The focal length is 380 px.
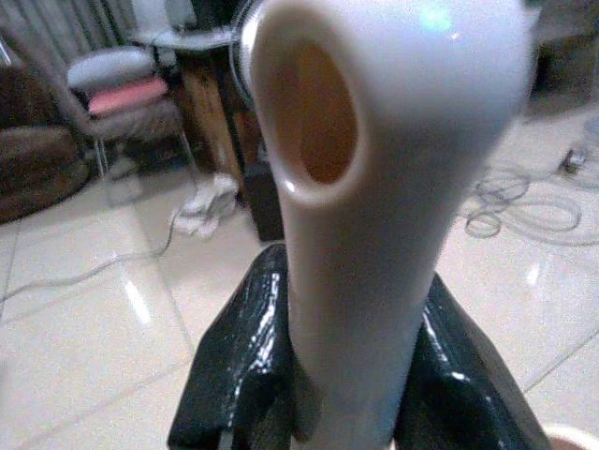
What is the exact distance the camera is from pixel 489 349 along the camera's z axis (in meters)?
0.070

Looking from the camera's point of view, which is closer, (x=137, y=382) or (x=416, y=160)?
(x=416, y=160)

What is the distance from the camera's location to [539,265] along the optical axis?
3.479ft

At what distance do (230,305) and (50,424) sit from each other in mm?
1069

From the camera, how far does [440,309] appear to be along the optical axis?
6.4cm

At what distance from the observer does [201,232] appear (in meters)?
1.417

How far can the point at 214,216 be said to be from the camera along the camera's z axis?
4.814ft

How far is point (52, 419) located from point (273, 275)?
108.6 centimetres

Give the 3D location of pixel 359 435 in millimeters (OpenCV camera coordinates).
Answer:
(10, 37, 66)

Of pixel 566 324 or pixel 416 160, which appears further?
pixel 566 324

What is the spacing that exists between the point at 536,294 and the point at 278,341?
1120 millimetres

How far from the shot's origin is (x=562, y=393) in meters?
0.791

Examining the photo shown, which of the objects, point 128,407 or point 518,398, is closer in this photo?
point 518,398

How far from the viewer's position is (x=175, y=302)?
1.140 m

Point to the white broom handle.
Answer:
(374, 187)

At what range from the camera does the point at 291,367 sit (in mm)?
59

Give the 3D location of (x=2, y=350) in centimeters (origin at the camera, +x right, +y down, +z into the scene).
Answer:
(-84.5, 35.3, 106.8)

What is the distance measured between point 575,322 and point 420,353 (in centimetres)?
108.3
